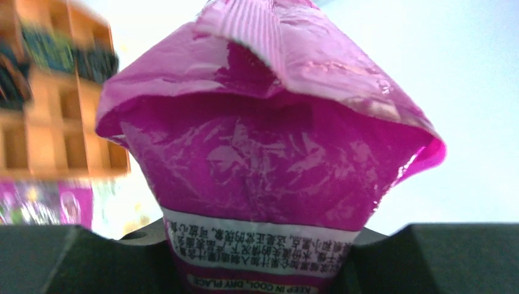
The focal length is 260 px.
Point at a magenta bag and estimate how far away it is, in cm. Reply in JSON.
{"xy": [275, 145], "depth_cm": 5.9}
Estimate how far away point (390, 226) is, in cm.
76.2
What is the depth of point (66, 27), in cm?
49.7
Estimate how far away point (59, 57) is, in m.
0.45
